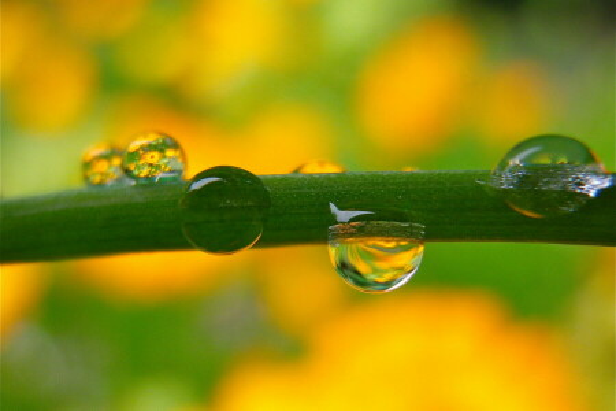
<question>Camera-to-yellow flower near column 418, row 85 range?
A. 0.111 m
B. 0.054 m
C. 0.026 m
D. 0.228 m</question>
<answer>D.</answer>
